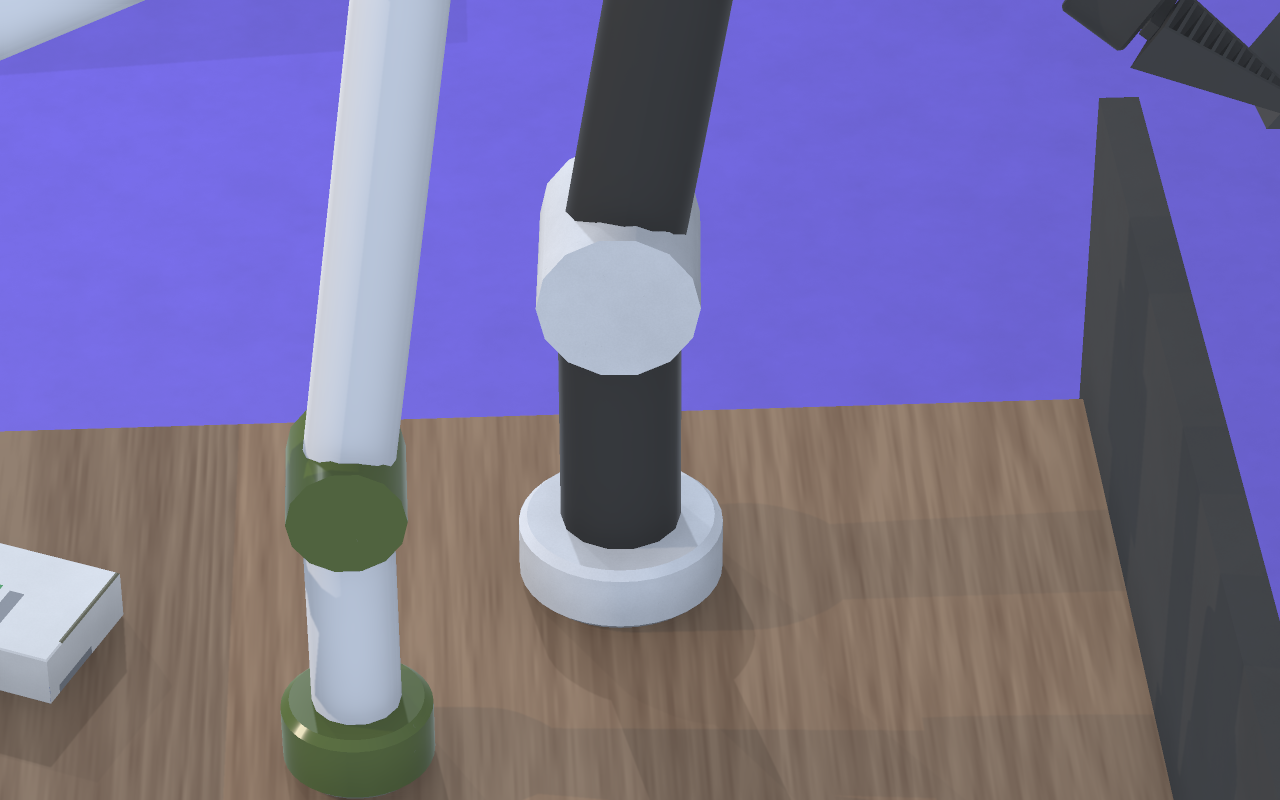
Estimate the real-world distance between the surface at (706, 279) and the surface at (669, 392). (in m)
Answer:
1.60 m.
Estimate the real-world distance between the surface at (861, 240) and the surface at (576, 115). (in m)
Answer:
0.32 m.
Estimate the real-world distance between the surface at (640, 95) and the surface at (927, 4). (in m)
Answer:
2.11 m.
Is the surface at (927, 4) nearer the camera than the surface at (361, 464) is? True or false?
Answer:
False.
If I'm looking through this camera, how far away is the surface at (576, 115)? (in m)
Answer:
3.94 m.
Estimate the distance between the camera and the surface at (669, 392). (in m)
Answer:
2.13 m.
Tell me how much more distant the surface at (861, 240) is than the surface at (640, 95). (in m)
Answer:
1.75 m.
